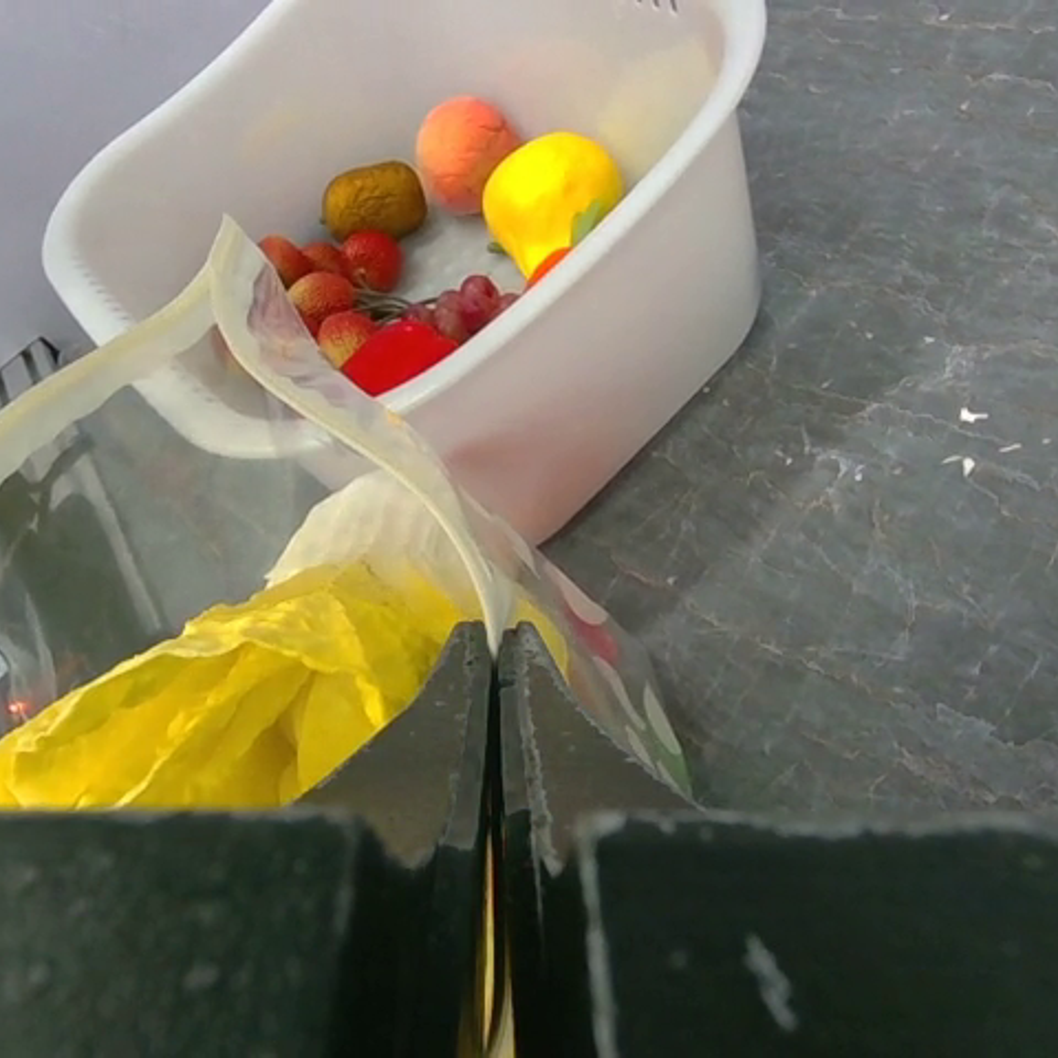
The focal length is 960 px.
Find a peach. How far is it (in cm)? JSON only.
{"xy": [468, 137], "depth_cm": 55.4}
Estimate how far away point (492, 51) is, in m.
0.537
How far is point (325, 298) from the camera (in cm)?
50.7
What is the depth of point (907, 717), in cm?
34.4
